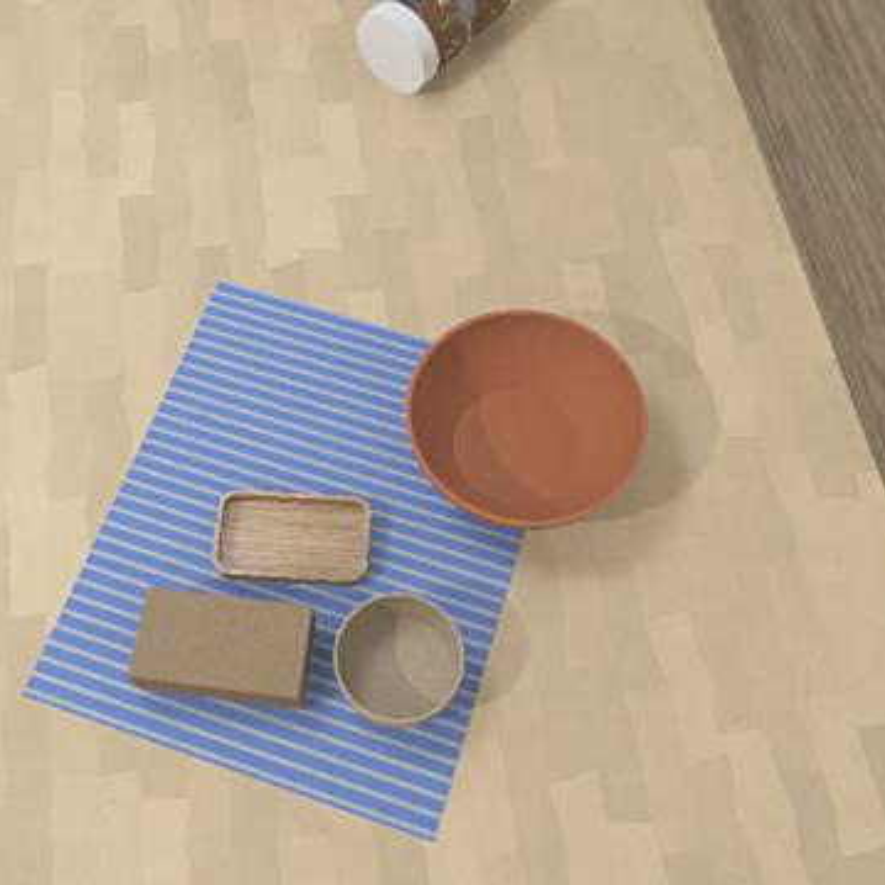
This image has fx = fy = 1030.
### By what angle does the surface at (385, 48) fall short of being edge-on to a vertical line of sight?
0°.

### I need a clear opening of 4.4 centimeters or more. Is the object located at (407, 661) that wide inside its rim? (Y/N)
Y.

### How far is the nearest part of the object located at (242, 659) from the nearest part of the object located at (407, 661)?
1.4 centimeters.

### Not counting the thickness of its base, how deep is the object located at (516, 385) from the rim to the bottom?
4.2 centimeters.

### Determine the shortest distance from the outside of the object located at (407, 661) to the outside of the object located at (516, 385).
5.0 centimeters.

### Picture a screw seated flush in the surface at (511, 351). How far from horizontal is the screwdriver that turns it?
36°.

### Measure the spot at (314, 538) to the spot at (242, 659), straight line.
8.5 centimeters.

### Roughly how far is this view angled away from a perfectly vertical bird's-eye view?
25°.

